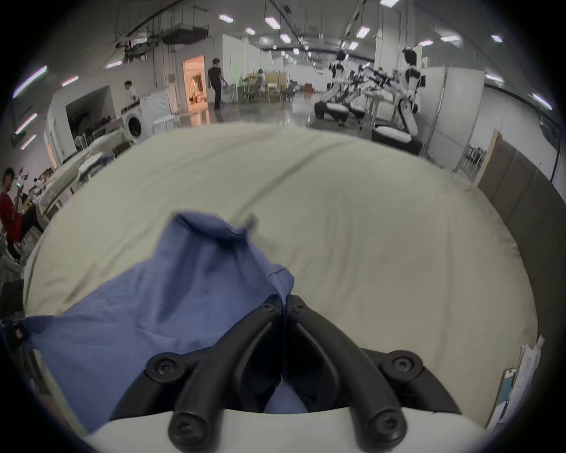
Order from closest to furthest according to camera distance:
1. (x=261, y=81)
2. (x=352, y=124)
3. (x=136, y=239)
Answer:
(x=136, y=239) < (x=352, y=124) < (x=261, y=81)

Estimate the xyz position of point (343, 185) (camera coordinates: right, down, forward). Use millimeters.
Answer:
(124, -84, 323)

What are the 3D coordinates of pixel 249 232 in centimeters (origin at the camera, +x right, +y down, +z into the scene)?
(-4.4, 0.8, 21.6)

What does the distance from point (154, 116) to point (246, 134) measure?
2.316m

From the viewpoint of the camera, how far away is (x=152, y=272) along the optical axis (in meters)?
0.155

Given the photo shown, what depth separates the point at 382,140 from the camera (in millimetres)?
1755

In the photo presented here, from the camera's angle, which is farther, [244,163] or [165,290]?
[244,163]

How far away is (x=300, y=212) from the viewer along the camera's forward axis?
10.20 inches

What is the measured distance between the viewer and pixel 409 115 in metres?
1.456

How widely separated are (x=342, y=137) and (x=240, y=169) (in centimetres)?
46.8

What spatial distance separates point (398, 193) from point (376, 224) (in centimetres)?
15.2

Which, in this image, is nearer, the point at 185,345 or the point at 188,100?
the point at 185,345

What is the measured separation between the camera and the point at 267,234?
227 millimetres

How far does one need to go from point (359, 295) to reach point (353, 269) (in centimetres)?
3.5

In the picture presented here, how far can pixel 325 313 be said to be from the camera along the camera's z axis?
0.515 ft

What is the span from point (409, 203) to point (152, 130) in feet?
9.260

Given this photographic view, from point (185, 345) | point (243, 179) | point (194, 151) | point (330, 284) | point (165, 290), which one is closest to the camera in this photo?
point (185, 345)

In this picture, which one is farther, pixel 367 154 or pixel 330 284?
pixel 367 154

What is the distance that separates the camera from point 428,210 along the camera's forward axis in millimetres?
288

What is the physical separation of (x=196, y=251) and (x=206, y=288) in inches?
1.72

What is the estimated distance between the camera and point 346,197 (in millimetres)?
295

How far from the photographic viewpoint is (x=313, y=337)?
0.070 m

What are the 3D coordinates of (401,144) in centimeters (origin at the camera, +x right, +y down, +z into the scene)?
(151.5, -104.8, 163.4)
